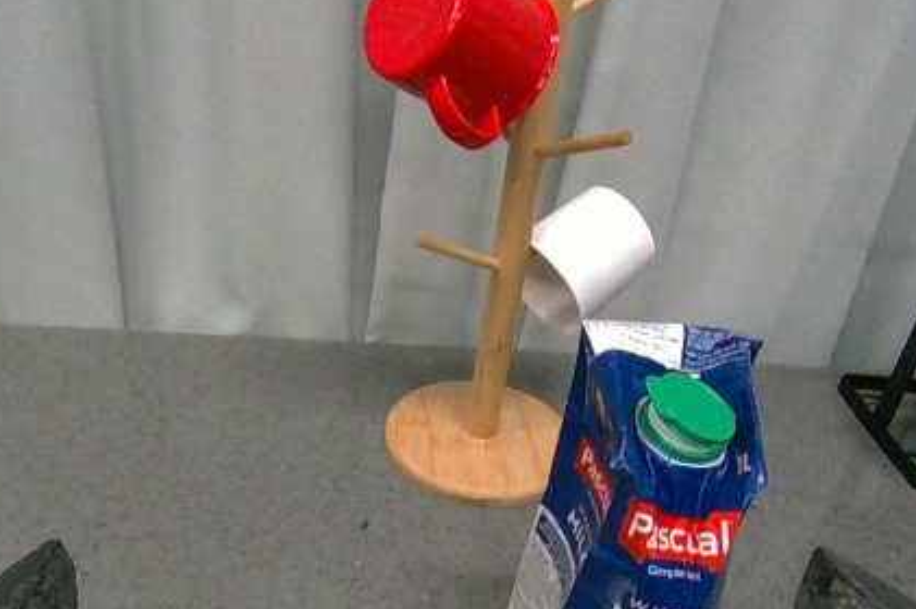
from the camera's view, the red mug at pixel (460, 35) is, relative to the milk carton at pixel (658, 475), on the left.
For the red mug at pixel (460, 35) versus the cup at pixel (595, 242) in the camera frame, the vertical direction is up.
the depth move for the milk carton at pixel (658, 475) to reach the cup at pixel (595, 242), relative to the camera, is farther
From the camera's view, the hand is located, with respect to the cup at pixel (595, 242), on the left.
The way the cup at pixel (595, 242) must go, vertically in the frame, to land at the milk carton at pixel (658, 475) is down.
